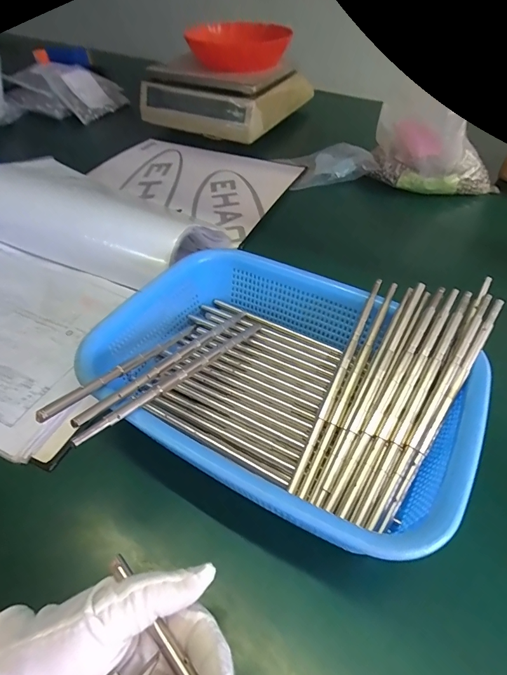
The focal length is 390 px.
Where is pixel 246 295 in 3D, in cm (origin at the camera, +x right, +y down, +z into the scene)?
(-0.8, -4.6, 43.1)

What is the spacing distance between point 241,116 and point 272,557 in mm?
720

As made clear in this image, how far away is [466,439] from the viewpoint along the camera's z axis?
0.257m

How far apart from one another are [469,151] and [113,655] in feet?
2.397

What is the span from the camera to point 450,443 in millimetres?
265

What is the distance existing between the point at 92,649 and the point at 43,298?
33.7cm

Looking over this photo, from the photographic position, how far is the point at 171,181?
666 millimetres

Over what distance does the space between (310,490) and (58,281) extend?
13.40 inches

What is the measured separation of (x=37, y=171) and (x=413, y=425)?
1.743 ft

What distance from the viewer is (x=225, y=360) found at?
36.6 cm

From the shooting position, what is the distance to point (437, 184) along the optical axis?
0.611 meters

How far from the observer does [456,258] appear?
0.679m

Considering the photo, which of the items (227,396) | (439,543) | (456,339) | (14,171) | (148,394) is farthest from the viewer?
(14,171)

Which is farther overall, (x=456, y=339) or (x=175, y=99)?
(x=175, y=99)

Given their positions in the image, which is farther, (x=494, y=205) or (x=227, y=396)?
(x=494, y=205)

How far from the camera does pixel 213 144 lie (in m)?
0.822

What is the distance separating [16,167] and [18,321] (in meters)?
0.211

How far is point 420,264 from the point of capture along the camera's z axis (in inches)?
27.21

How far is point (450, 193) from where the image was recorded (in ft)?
2.044

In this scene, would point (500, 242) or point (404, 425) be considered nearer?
point (404, 425)

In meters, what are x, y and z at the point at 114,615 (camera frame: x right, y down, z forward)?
(-0.065, 0.131, 0.183)

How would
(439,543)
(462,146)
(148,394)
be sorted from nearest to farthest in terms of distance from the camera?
(439,543) < (148,394) < (462,146)

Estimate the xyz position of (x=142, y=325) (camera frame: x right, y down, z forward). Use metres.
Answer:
(-0.102, -0.011, 0.358)
